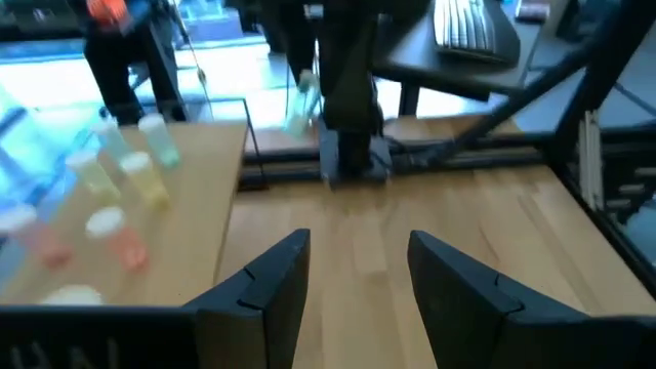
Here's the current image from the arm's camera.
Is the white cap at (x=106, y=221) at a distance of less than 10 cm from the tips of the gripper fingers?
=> no
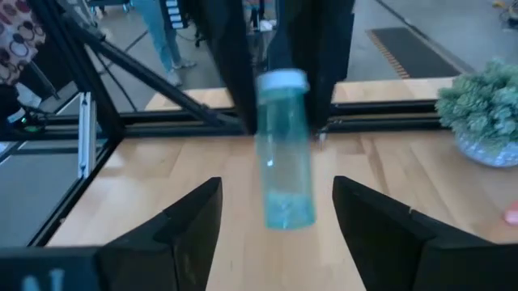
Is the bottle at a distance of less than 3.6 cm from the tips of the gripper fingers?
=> yes
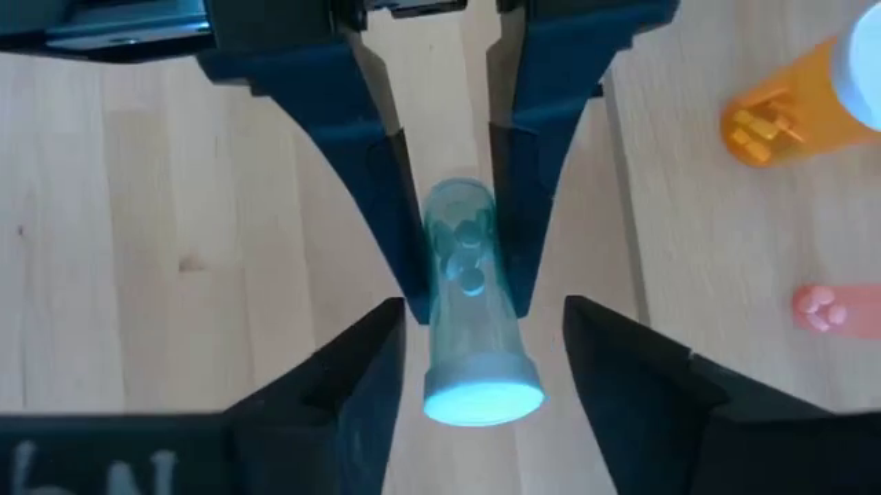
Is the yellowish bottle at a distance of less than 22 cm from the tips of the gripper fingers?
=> yes
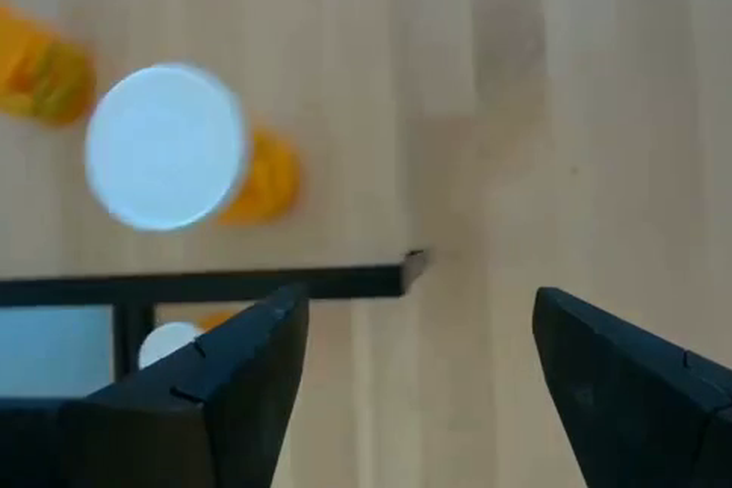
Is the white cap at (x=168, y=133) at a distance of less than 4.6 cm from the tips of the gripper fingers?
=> no
